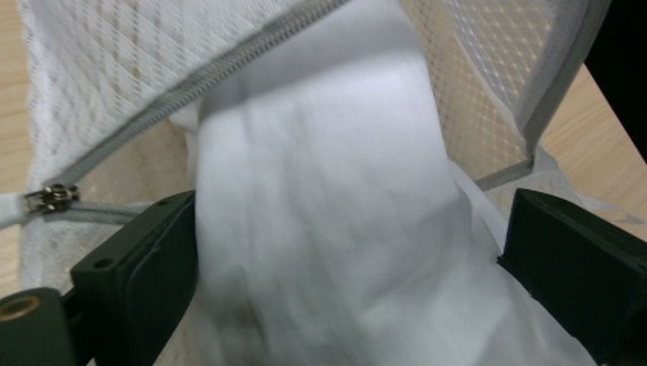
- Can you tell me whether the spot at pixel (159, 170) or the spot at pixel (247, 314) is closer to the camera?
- Should be the spot at pixel (247, 314).
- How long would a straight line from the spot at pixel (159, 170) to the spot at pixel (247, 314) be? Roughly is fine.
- 10 cm or so.
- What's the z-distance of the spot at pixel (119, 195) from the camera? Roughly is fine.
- The camera is 14 cm from the spot at pixel (119, 195).
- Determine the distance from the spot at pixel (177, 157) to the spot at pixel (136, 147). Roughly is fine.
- Roughly 2 cm.
